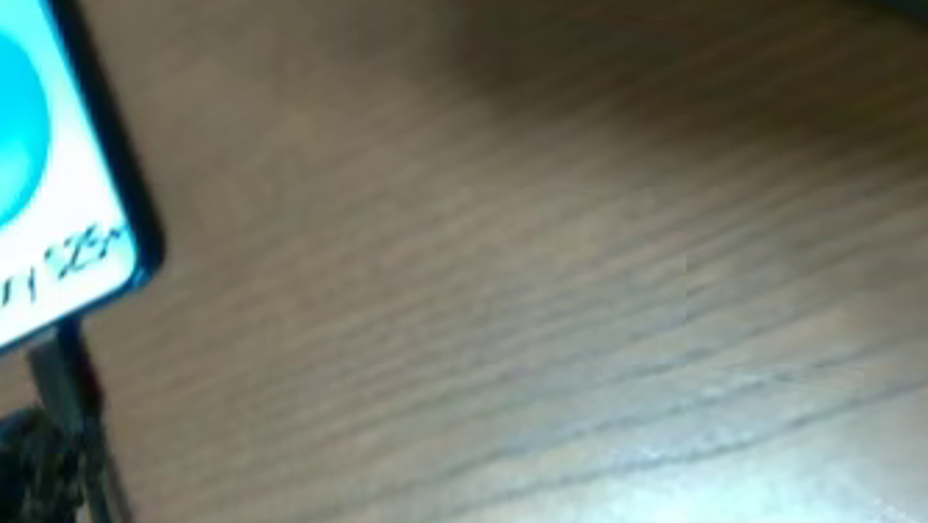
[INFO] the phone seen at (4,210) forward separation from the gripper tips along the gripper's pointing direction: 12.0 centimetres
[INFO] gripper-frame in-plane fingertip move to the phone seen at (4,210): 12.2 centimetres to the left, then 3.3 centimetres down
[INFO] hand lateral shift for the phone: 12.2 centimetres to the left
